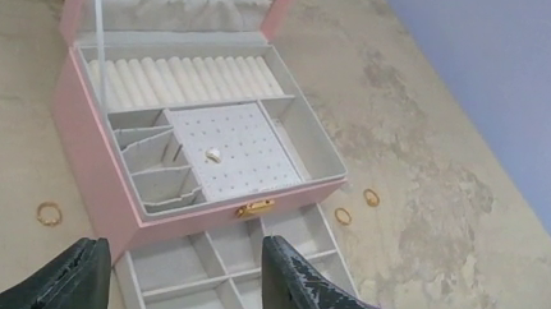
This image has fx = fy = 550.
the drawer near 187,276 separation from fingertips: 33.2 cm
